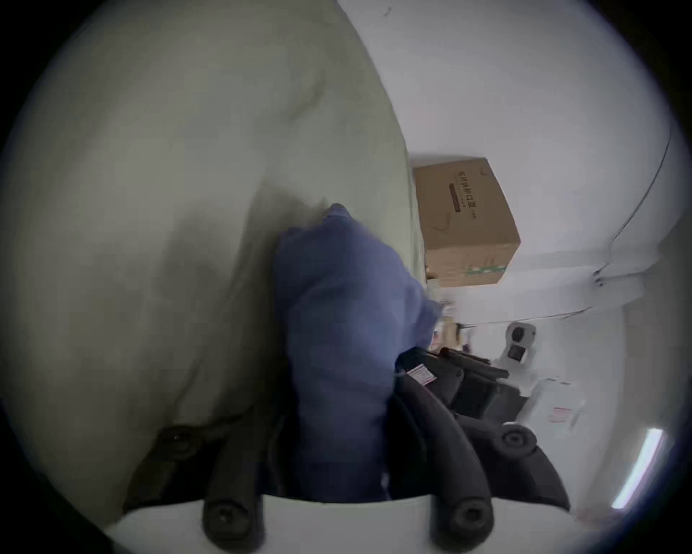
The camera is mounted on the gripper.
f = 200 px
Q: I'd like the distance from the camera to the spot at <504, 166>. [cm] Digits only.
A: 91.0
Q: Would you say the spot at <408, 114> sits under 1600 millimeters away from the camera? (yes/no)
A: Yes
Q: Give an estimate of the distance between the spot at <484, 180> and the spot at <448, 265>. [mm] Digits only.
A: 537
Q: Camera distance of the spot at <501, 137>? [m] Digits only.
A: 0.746
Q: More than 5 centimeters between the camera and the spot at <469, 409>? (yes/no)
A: Yes
